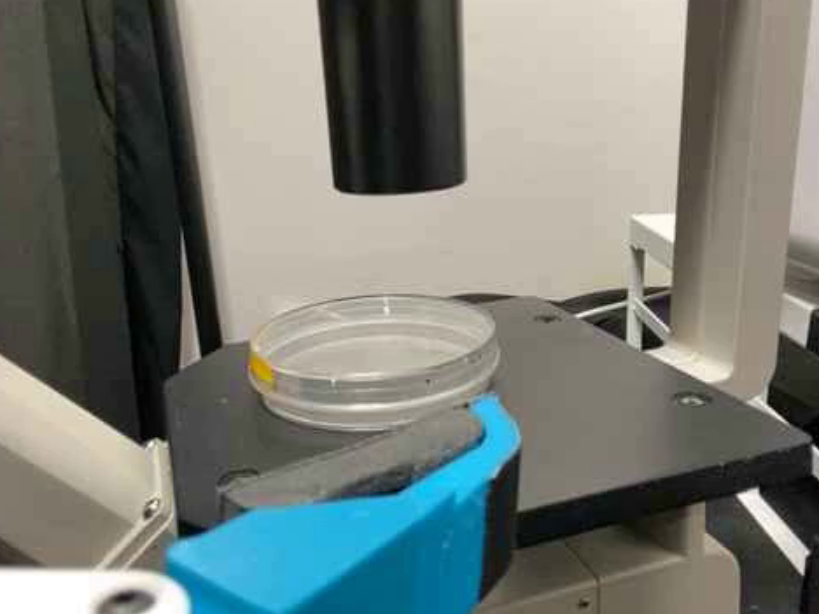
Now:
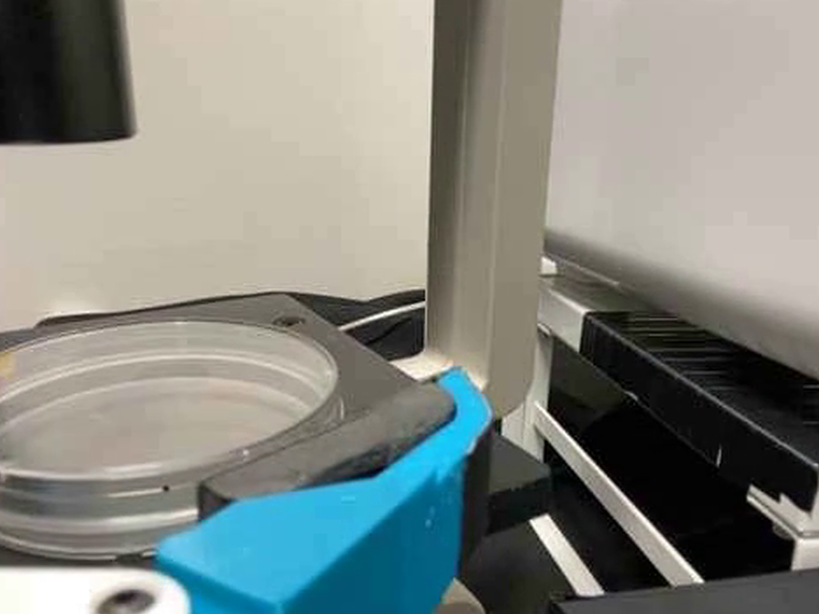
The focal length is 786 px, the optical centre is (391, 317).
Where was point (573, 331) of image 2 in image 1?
[799, 327]
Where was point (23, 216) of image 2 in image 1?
[261, 237]
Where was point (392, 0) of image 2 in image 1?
[593, 15]
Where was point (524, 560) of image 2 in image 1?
[752, 550]
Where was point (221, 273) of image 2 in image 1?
[429, 284]
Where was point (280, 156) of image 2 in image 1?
[484, 172]
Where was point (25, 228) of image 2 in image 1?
[262, 247]
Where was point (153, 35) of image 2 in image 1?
hidden
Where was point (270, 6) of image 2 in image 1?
[475, 32]
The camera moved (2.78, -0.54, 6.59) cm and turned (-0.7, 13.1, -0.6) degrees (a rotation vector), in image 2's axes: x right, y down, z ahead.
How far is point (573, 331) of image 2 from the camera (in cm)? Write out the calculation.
Same point in image 1: (799, 327)
Lens distortion: small
Corrected for the turn = (799, 327) rotated by (0.7, -13.1, 0.6) degrees = (592, 320)
Parallax in x = 592 − 573 = 19 px
Pixels from centre = 592 − 391 = 201 px
Depth = (focal length × move right − pixels from centre × move ahead) / parallax = (786 × 2.78 − 201 × 6.59) / 19 = (2185.08 − 1324.59) / 19 = 860.49 / 19 = 45.3 cm
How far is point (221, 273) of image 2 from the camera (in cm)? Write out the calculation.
Same point in image 1: (429, 284)
Lens distortion: small
Corrected for the turn = (429, 284) rotated by (0.7, -13.1, 0.6) degrees = (248, 273)
Parallax in x = 248 − 221 = 27 px
Pixels from centre = 248 − 391 = -143 px
Depth = (focal length × move right − pixels from centre × move ahead) / parallax = (786 × 2.78 − (-143) × 6.59) / 27 = (2185.08 − (-942.37)) / 27 = 3127.45 / 27 = 115.8 cm
